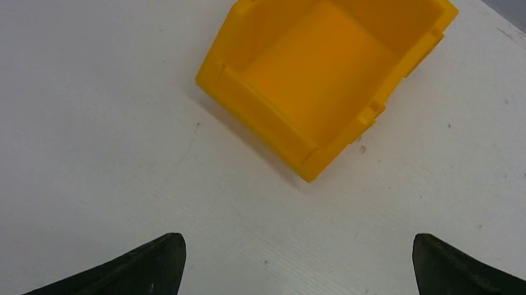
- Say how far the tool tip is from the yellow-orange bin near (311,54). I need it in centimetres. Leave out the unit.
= 25.5
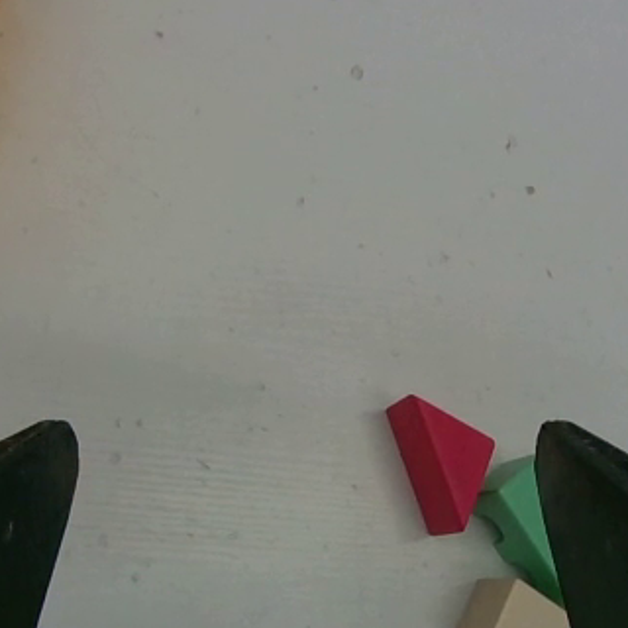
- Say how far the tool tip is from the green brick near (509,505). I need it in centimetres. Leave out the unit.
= 18.8
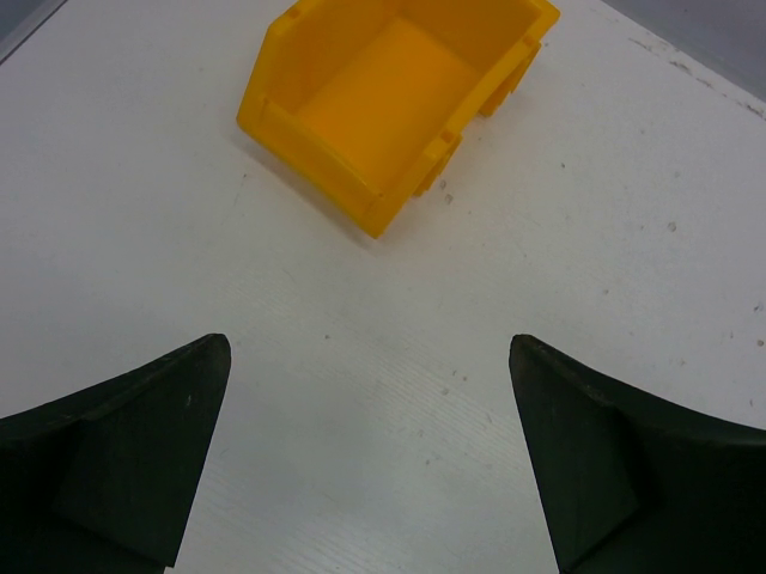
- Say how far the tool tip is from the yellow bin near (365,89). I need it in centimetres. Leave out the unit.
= 26.4
